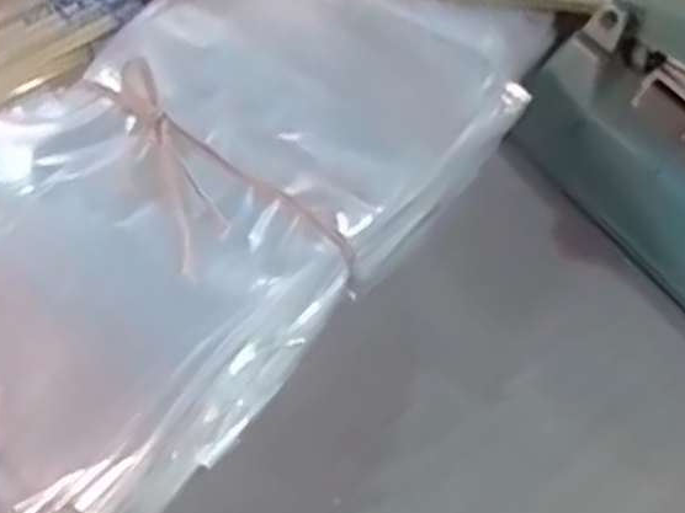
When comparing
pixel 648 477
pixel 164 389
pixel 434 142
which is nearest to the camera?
pixel 164 389

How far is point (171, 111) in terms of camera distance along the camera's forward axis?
0.556 meters

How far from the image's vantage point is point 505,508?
49.9cm

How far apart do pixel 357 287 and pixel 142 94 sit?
17.3 centimetres

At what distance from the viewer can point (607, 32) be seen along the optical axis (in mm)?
581

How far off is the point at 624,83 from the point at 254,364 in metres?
0.283

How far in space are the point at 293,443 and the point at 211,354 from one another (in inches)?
2.96

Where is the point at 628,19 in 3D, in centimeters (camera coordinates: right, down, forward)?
(16.1, -13.4, 58.0)

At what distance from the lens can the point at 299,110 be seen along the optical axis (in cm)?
57.2

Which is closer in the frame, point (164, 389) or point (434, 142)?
point (164, 389)

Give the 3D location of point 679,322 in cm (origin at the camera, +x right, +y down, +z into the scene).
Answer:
(19.7, 4.2, 58.2)

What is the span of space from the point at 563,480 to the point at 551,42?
288 millimetres

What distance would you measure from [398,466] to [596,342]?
14.7 cm

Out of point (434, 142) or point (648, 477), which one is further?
point (434, 142)

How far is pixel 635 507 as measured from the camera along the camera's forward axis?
19.96 inches

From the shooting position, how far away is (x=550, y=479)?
0.512 m

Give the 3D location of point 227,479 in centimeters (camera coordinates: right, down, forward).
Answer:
(-6.1, 11.8, 48.2)

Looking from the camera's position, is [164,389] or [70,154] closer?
[164,389]

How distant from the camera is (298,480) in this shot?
19.29 inches

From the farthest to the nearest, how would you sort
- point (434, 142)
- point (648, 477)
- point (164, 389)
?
point (434, 142), point (648, 477), point (164, 389)

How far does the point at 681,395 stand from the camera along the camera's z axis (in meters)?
0.552

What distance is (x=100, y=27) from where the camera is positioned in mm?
657

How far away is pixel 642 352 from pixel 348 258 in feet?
0.598
